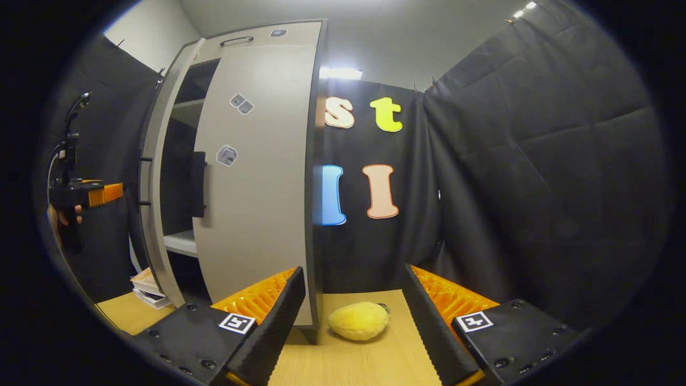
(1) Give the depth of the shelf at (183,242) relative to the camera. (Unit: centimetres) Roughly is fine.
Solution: 52cm
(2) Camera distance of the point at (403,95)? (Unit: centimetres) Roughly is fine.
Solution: 118cm
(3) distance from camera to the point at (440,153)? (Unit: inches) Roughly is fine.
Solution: 41in
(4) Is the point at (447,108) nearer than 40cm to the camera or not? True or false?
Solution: false
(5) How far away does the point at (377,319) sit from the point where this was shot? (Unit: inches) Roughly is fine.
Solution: 21in
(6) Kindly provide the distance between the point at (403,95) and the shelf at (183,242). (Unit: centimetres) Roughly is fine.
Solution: 145cm
